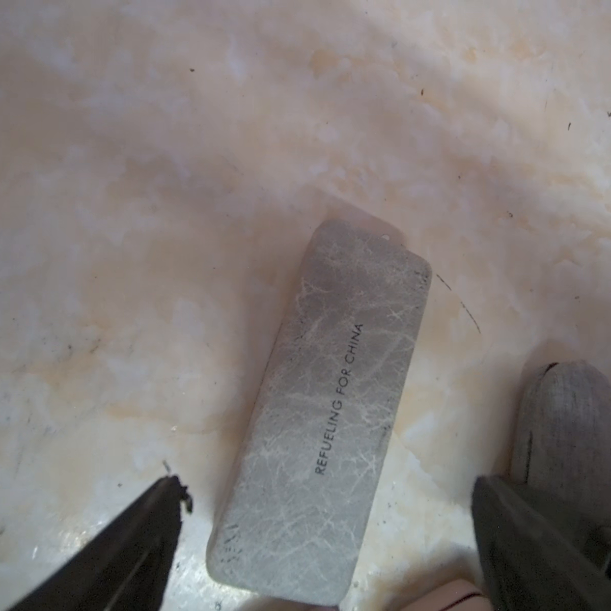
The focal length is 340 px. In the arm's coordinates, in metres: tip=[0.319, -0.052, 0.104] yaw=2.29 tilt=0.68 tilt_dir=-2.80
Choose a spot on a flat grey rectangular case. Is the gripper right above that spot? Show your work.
Flat grey rectangular case: pixel (327, 403)
Where the gripper would land: (284, 446)
Error right in the image ≈ 0.019 m
Error up in the image ≈ 0.018 m
Image right, in the arm's axes = (cos(yaw), sin(yaw)) = (cos(2.29), sin(2.29)) = (-0.659, 0.752)
Image up, in the arm's axes = (-sin(yaw), cos(yaw)) = (-0.752, -0.659)
Move = error right × image right + error up × image up = 0.019 × (-0.659, 0.752) + 0.018 × (-0.752, -0.659) = (-0.026, 0.002) m
Goal = tip + move = (0.319, -0.052) + (-0.026, 0.002) = (0.293, -0.050) m
Distance to move = √((-0.026)² + 0.002²) = 0.026 m
Lined up (within 0.02 m)? 0.026 ≥ 0.02, so no
